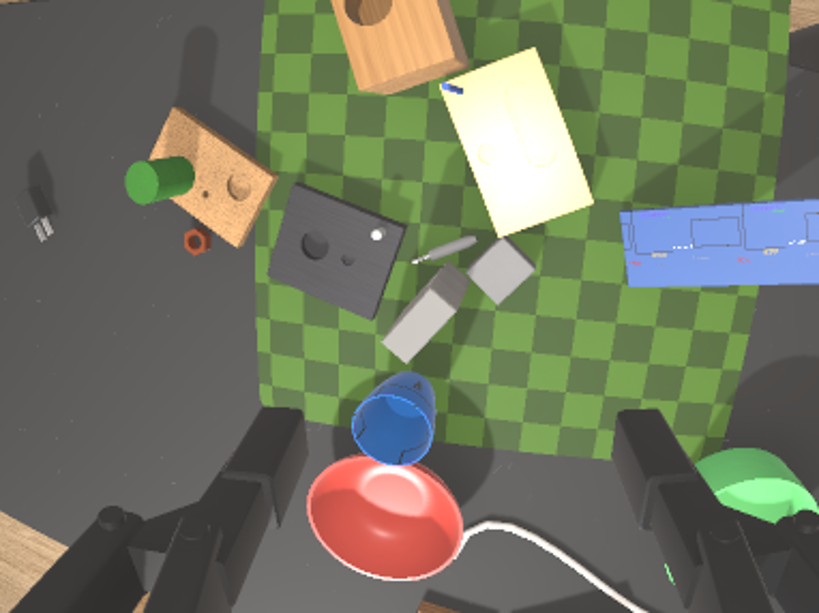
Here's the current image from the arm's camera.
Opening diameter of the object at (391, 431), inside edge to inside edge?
About 54 millimeters

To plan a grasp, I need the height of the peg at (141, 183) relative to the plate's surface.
About 50 millimeters

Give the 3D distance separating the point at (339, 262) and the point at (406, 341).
About 92 millimeters

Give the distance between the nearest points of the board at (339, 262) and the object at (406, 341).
About 18 millimeters

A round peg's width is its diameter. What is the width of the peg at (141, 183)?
About 31 millimeters

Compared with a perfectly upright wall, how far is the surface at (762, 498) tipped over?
About 90 degrees

